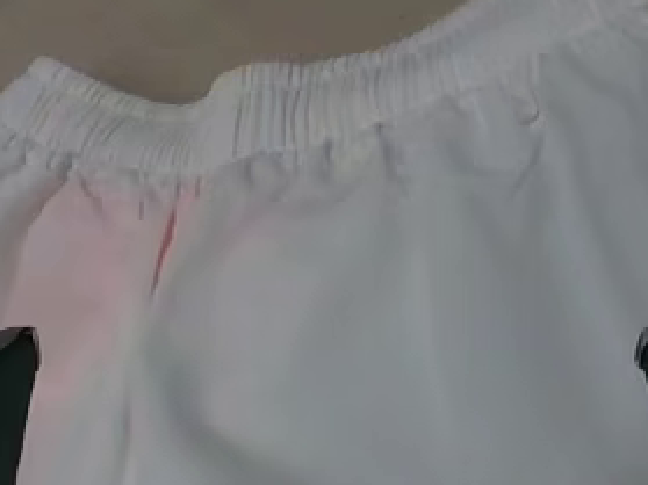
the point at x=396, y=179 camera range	9.1 in.
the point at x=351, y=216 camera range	9.1 in.
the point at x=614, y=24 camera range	8.8 in.
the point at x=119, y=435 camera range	8.6 in.
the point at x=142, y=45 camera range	12.1 in.
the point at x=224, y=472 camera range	8.0 in.
